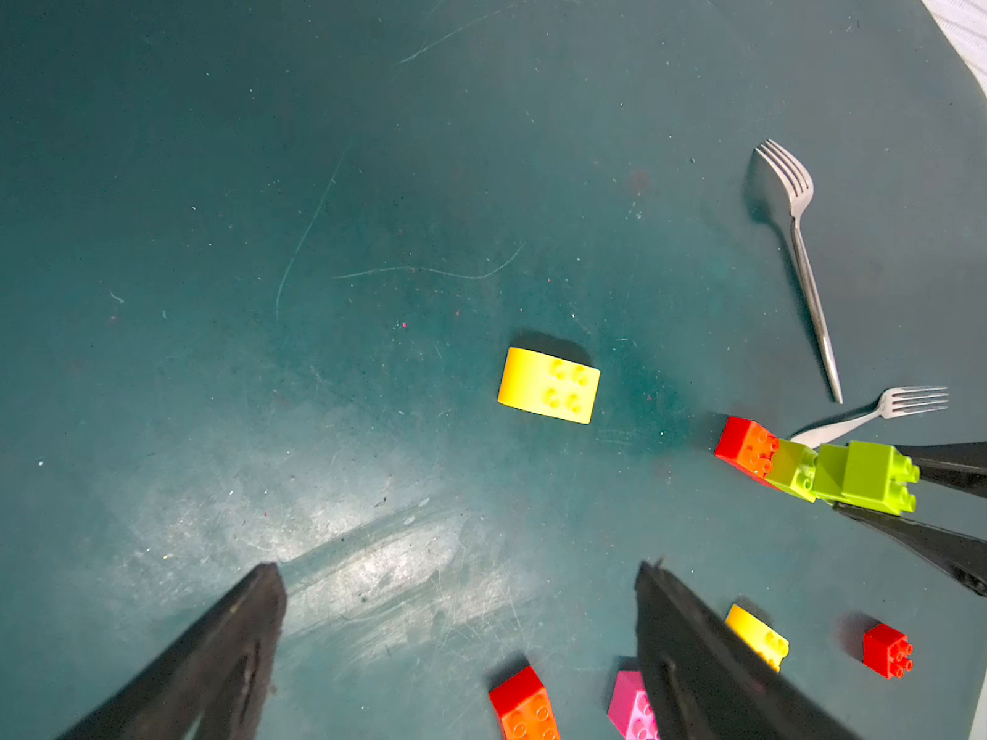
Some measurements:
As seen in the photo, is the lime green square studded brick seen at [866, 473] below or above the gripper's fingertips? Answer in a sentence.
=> The lime green square studded brick seen at [866, 473] appears above the gripper's fingertips in the photo.
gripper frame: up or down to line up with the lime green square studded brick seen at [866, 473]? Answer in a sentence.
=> The gripper should go down.
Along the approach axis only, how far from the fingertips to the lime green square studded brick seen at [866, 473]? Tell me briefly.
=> 0.12m more.
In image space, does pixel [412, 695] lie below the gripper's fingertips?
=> Yes.
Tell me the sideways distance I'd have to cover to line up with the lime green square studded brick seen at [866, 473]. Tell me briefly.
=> 0.23m right.
